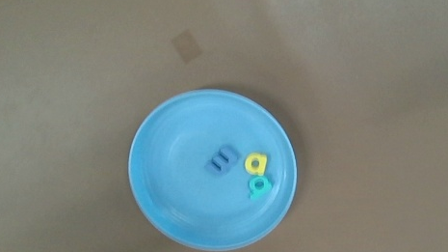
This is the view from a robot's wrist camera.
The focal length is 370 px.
will need to grip the blue plate, how wide is it 19.6 cm
i need the depth for the blue plate 46.7 cm
